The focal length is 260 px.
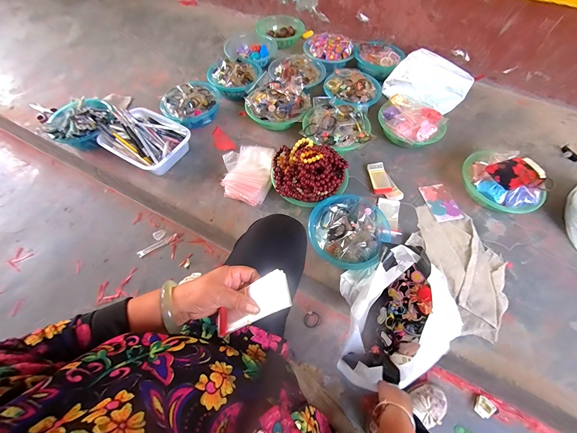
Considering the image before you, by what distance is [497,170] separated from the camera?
0.75 meters

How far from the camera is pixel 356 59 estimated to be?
1.16 meters

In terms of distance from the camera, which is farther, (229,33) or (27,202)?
(229,33)

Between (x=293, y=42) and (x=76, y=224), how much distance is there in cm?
129.1

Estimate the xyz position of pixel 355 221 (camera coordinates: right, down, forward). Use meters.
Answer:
(0.195, 0.014, 0.750)

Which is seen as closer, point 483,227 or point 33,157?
point 483,227

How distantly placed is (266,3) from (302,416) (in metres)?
1.73

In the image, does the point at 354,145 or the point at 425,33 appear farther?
the point at 425,33

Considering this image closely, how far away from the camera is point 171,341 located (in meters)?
0.28

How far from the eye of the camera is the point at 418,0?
109.0 cm

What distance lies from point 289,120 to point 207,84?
385 millimetres

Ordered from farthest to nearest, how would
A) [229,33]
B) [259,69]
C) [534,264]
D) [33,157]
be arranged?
[229,33], [33,157], [259,69], [534,264]

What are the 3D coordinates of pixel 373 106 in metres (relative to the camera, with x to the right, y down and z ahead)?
(0.346, -0.449, 1.049)

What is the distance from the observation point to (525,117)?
111.5cm

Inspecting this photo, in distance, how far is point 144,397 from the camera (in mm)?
208

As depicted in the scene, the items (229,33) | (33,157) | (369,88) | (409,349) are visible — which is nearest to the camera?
(409,349)

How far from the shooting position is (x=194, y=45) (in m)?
1.35

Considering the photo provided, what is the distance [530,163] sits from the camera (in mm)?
794

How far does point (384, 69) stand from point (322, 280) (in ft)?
3.17

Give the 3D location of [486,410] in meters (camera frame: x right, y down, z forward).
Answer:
(0.559, 0.549, 0.729)

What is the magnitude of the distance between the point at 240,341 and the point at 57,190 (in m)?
1.22

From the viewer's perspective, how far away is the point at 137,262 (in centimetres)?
96.4

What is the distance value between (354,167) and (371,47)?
66.4 cm
